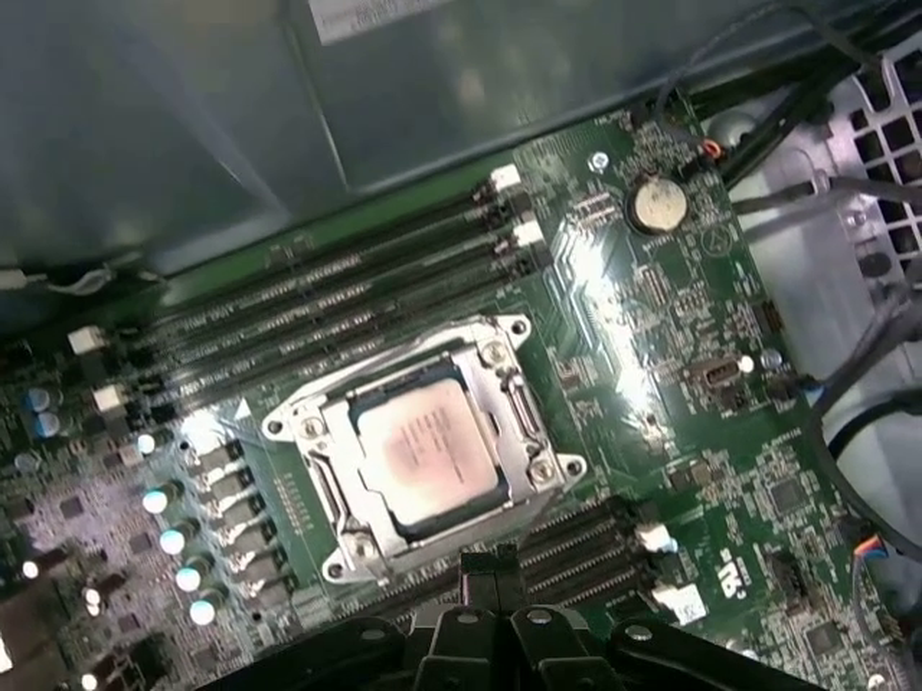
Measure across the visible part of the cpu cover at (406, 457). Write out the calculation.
Actual size ≈ 8.2 cm
Edge pixels: (318, 494), (534, 406)
Size in pixels = sqrt((534 - 318)^2 + (494 - 406)^2) = 233 px
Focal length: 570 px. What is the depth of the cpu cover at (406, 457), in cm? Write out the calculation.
Depth = focal length * actual size / size in pixels = 570 * 8.2 / 233 = 20.1 cm
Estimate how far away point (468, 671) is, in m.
0.087
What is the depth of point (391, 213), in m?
0.206
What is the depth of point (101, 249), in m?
0.166
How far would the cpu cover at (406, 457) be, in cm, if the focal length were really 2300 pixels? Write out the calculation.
Depth = focal length * actual size / size in pixels = 2300 * 8.2 / 233 = 80.9 cm
